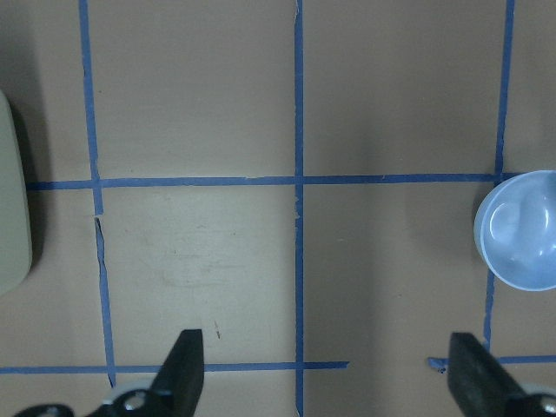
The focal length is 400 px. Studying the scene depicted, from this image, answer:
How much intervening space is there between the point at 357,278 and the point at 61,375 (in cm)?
40.2

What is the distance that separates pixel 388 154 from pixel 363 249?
0.394 feet

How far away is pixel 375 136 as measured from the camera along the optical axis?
477 millimetres

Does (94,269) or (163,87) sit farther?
(94,269)

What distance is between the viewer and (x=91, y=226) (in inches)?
19.30

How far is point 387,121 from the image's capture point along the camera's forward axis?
18.68 inches

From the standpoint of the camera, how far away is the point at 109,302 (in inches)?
19.91

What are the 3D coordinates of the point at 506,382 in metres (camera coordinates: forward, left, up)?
(0.112, -0.064, -0.048)

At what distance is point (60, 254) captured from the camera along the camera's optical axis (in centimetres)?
49.5

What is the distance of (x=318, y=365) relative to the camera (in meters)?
0.521

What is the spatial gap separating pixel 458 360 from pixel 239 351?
0.416 m

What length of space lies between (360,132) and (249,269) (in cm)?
21.3

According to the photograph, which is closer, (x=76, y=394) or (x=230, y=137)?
(x=230, y=137)

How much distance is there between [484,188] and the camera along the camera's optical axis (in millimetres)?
490

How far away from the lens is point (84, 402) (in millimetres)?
526

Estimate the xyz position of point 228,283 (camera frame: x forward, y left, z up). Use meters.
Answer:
(0.503, 0.064, -0.092)
